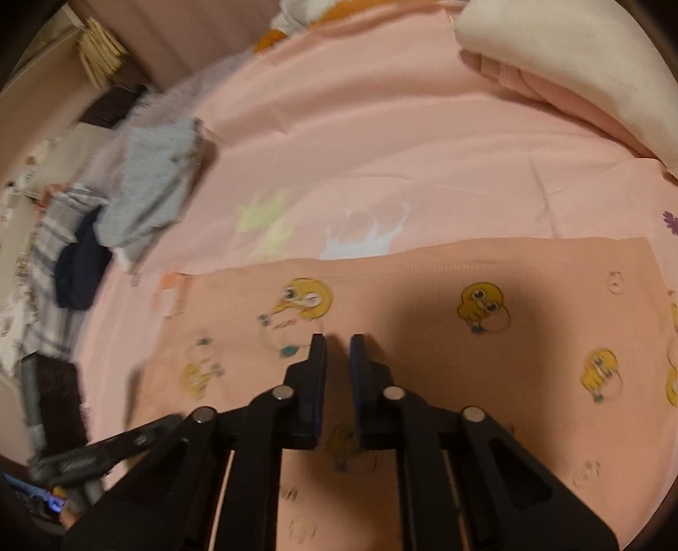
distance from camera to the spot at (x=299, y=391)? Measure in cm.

8.4 cm

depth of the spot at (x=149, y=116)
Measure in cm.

52.3 cm

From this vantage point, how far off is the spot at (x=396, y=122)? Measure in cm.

19.7 cm

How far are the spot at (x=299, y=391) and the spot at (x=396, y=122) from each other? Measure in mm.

219 mm

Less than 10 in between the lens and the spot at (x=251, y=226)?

yes

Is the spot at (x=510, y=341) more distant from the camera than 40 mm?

yes

